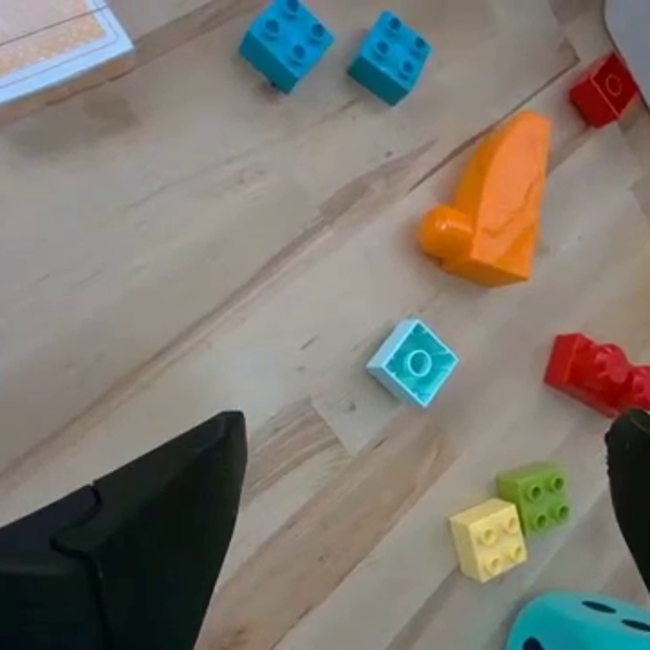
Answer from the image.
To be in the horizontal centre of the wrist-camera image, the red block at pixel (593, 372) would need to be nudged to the left.
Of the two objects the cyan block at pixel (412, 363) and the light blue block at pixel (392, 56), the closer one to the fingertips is the cyan block.
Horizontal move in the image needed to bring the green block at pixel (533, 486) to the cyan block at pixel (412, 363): left.
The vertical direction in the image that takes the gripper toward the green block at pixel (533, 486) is down.
